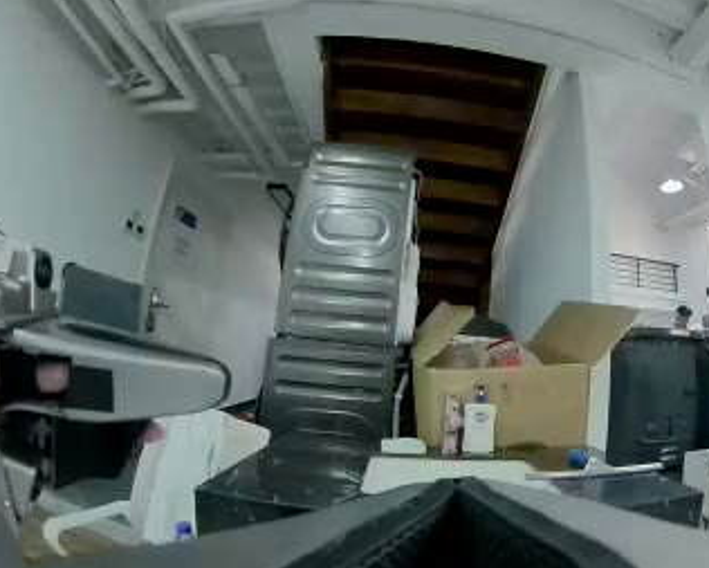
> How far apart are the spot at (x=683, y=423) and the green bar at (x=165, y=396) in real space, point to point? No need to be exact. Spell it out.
Not in the image.
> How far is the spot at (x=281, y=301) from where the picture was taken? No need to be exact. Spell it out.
One hundred thirty-four centimetres.
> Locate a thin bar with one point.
(x=622, y=470)
